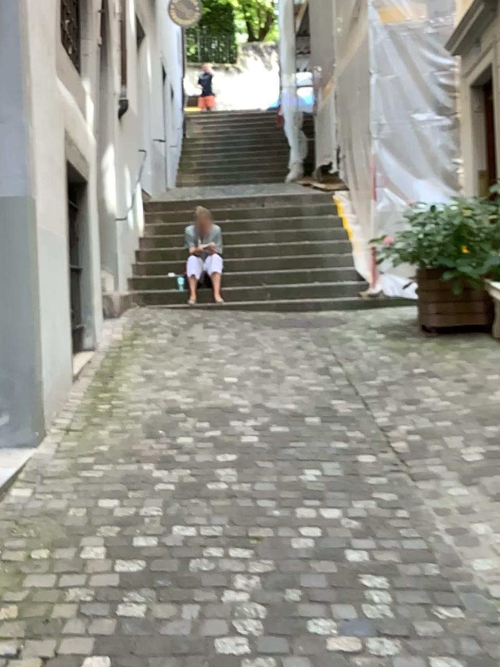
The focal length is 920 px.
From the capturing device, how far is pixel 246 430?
16.1 ft

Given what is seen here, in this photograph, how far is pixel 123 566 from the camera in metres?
3.16

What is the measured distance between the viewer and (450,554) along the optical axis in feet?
10.8

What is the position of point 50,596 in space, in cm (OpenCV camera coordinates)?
(-63, 83, 293)

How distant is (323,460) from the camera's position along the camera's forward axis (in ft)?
14.3

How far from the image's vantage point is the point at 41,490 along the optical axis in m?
3.97

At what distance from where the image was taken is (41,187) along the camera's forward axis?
4797mm

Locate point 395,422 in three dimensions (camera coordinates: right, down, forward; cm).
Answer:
(77, 47, 498)

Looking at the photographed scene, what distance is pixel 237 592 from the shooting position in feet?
9.77

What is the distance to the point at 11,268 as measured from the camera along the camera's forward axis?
467 cm

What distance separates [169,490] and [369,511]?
2.82 ft

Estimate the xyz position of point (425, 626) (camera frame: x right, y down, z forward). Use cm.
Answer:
(51, 86, 279)

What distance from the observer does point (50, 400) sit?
481cm
